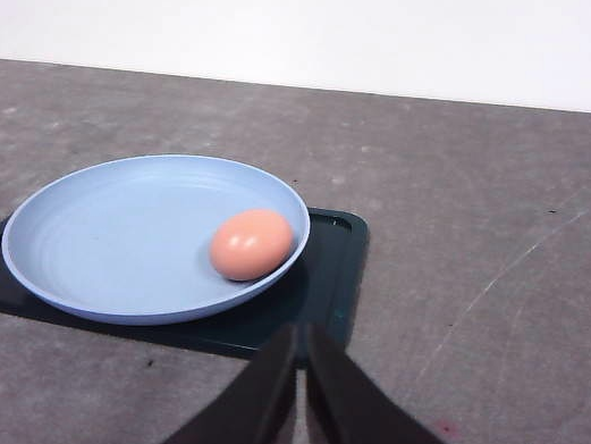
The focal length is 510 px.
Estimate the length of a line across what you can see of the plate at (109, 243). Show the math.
Real size ≈ 19.0 cm
Edges: (2, 247), (308, 232)
Size in the image = sqrt((308 - 2)^2 + (247 - 232)^2) = 306 px
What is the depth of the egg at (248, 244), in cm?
32.1
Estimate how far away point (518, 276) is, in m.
0.363
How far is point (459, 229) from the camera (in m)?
0.414
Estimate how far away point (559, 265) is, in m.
0.377
